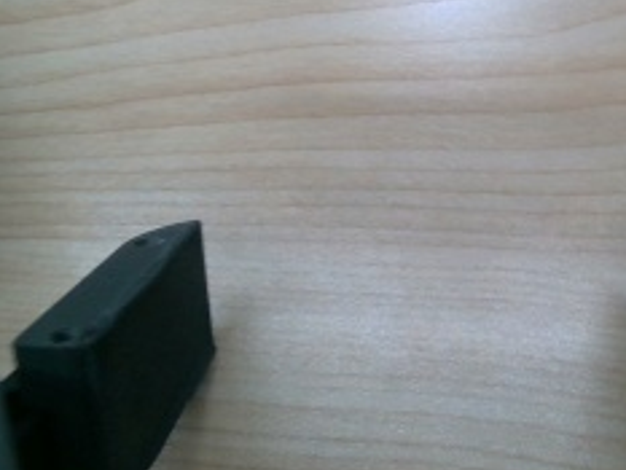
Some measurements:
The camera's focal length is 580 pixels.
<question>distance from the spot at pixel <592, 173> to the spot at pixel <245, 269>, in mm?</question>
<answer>74 mm</answer>
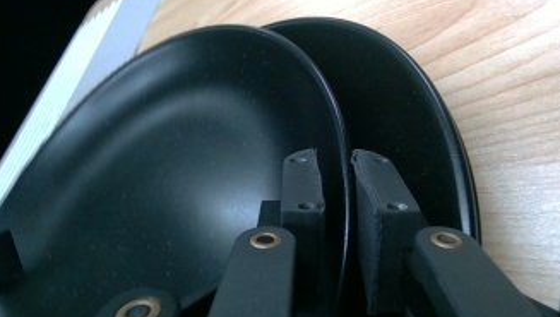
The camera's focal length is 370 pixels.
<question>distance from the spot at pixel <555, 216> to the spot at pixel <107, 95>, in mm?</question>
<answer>220 mm</answer>
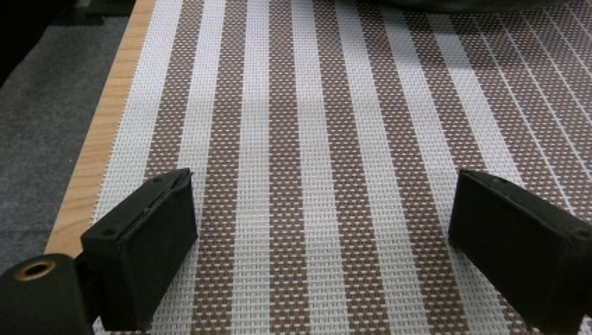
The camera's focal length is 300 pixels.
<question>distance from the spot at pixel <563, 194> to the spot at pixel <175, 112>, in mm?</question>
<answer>148 mm</answer>
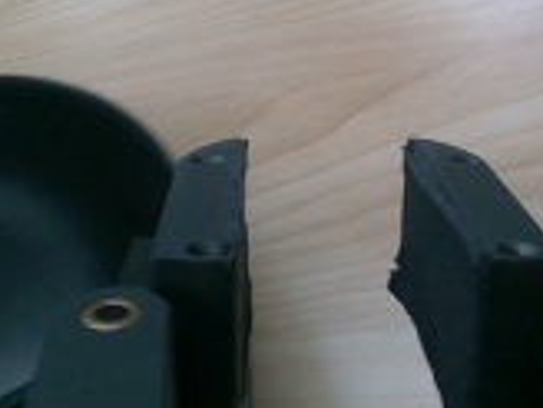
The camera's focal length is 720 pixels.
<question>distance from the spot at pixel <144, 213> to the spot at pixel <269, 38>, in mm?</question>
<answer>91 mm</answer>
